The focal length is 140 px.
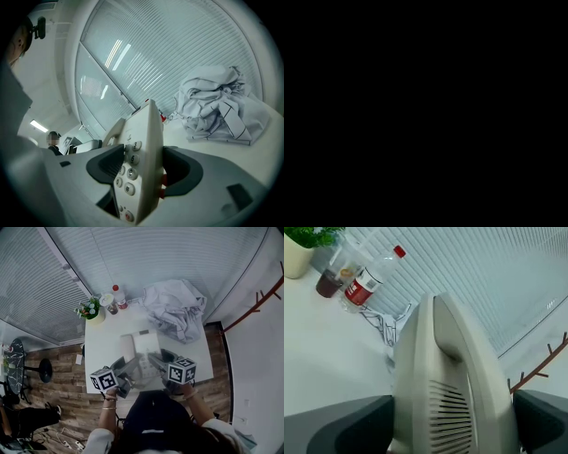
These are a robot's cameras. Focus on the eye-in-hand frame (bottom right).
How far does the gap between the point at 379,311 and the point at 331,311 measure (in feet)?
0.649

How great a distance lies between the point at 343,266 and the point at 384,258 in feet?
0.333

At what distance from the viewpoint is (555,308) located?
2.325ft

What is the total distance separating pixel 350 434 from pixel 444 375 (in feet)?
0.190

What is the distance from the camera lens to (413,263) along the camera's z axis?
1.400 feet

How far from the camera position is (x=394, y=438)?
8.8 cm

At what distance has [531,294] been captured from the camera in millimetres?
612

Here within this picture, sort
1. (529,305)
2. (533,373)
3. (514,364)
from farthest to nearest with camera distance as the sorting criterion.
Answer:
(514,364)
(533,373)
(529,305)

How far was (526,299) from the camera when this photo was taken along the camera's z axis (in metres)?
0.626

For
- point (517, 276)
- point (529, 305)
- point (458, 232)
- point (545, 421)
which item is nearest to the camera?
point (545, 421)

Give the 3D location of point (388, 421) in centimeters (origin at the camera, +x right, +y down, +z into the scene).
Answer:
(-2.5, 5.1, 8.6)

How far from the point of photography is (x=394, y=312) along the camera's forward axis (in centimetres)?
52.4

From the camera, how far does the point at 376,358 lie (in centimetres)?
36.0

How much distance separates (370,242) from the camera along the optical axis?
362 millimetres

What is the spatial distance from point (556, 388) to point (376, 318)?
1013 millimetres

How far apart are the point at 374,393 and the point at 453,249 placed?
0.479 metres

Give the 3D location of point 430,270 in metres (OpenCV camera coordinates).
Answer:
(0.008, -0.240, 0.451)

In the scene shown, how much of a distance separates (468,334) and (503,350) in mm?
916

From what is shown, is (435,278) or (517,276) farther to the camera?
(517,276)

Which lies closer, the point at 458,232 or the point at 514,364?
the point at 458,232

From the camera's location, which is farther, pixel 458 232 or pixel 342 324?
pixel 458 232

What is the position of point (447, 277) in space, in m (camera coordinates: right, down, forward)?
(0.074, -0.232, 0.477)

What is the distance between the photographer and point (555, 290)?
2.064 ft
